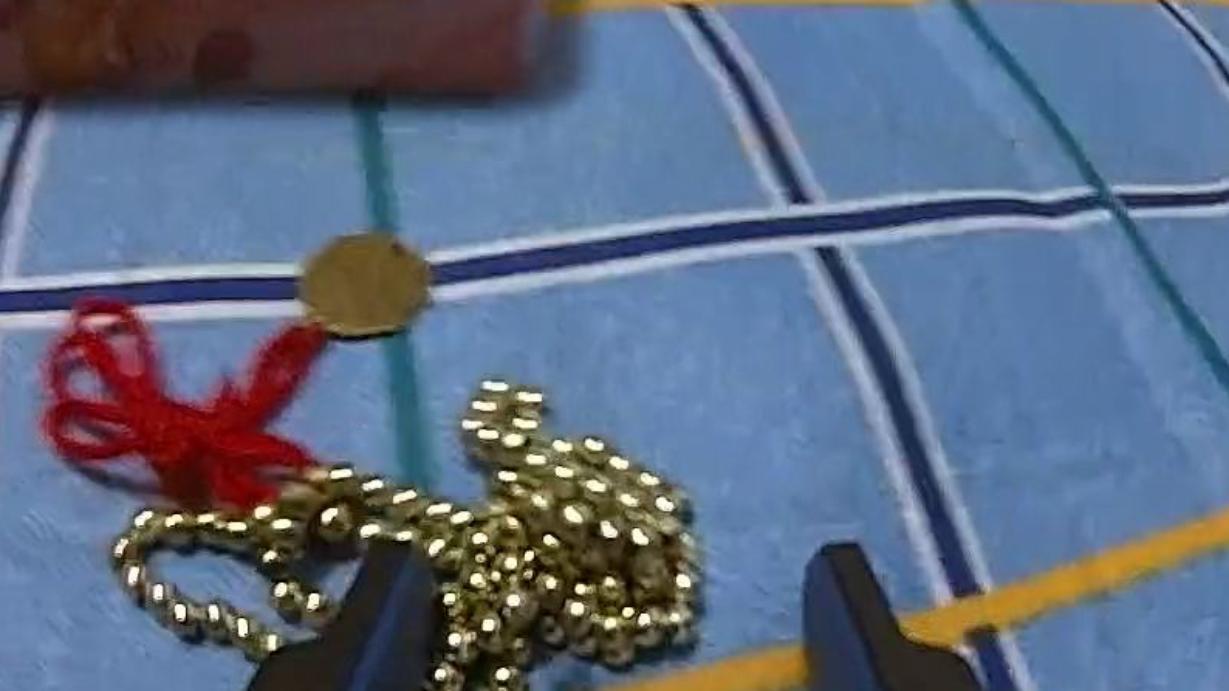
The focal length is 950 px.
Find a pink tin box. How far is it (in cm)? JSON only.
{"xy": [147, 14], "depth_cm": 16.6}
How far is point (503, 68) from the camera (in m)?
0.187
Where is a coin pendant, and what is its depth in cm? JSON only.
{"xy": [364, 285], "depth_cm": 15.8}
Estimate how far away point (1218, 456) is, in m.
0.152
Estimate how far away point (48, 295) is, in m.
0.147
